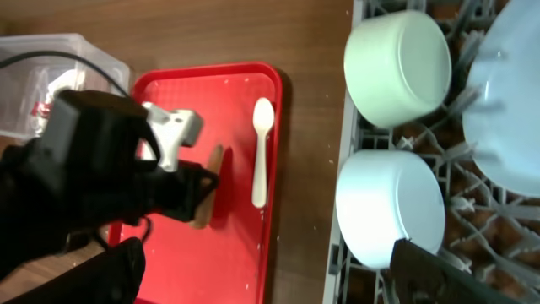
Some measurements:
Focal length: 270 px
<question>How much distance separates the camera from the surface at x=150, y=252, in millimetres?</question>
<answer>455 millimetres.</answer>
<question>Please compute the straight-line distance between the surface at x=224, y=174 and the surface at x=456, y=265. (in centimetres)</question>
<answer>30.8 centimetres.</answer>
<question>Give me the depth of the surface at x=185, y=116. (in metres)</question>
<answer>0.316 metres.</answer>
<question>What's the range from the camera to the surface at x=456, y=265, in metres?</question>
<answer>0.250 metres.</answer>
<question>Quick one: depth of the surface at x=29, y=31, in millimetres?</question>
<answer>690 millimetres.</answer>
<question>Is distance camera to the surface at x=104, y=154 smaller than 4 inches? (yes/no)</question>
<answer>No.</answer>
